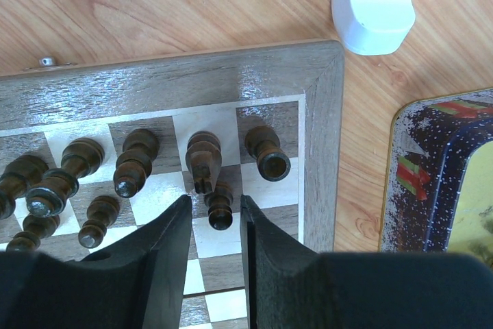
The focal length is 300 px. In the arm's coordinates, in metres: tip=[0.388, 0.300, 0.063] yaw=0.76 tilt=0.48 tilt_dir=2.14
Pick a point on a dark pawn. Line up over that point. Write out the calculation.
Dark pawn: pixel (140, 149)
Going straight down, the gripper lands at: (215, 201)
Offset right in the picture ≈ -0.033 m
Offset up in the picture ≈ 0.032 m
Picture right, in the arm's axes = (cos(yaw), sin(yaw)) = (cos(0.76), sin(0.76)) = (0.725, 0.689)
Picture up, in the arm's axes = (-sin(yaw), cos(yaw)) = (-0.689, 0.725)
Move = offset right × picture right + offset up × picture up = -0.033 × (0.725, 0.689) + 0.032 × (-0.689, 0.725) = (-0.046, 0.000) m
Target = tip + move = (0.388, 0.300) + (-0.046, 0.000) = (0.342, 0.300) m
Length of the move = √((-0.046)² + 0.000²) = 0.046 m
Lined up to begin with (within 0.02 m)? 0.046 ≥ 0.02, so no
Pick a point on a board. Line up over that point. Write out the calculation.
Board: pixel (220, 92)
Going straight down, the gripper lands at: (215, 201)
Offset right in the picture ≈ 0.004 m
Offset up in the picture ≈ 0.053 m
Picture right, in the arm's axes = (cos(yaw), sin(yaw)) = (cos(0.76), sin(0.76)) = (0.725, 0.689)
Picture up, in the arm's axes = (-sin(yaw), cos(yaw)) = (-0.689, 0.725)
Move = offset right × picture right + offset up × picture up = 0.004 × (0.725, 0.689) + 0.053 × (-0.689, 0.725) = (-0.034, 0.041) m
Target = tip + move = (0.388, 0.300) + (-0.034, 0.041) = (0.354, 0.341) m
Length of the move = √((-0.034)² + 0.041²) = 0.053 m
Lined up to begin with (within 0.02 m)? 0.053 ≥ 0.02, so no
